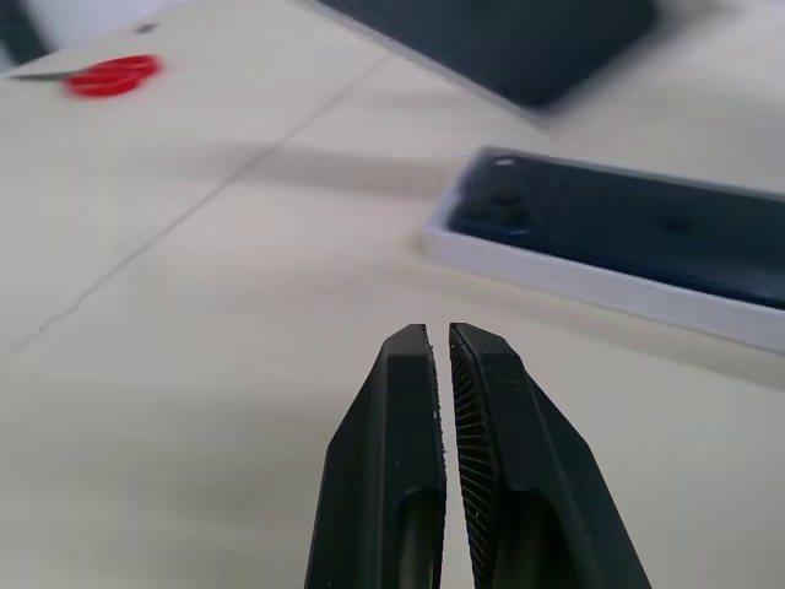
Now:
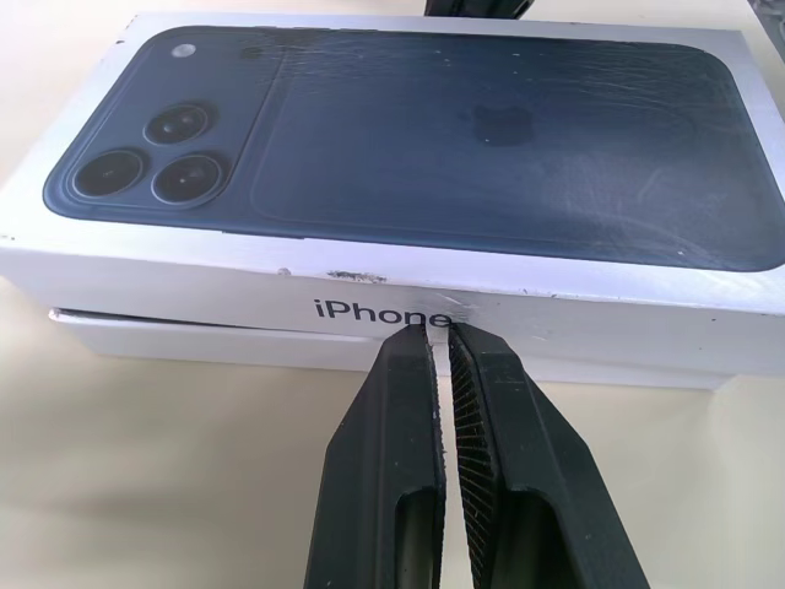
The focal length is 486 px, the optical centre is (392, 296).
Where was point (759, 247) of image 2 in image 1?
out of view
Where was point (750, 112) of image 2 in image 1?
out of view
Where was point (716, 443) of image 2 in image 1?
out of view
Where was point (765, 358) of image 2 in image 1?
out of view
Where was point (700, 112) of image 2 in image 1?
out of view
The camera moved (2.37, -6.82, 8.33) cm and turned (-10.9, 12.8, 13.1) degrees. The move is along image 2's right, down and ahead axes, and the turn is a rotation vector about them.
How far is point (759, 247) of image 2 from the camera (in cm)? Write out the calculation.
Same point in image 1: out of view, so can't triangulate
Depth ~ 9.5 cm
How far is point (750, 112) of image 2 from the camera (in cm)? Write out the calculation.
Same point in image 1: out of view, so can't triangulate
Depth ~ 11.7 cm
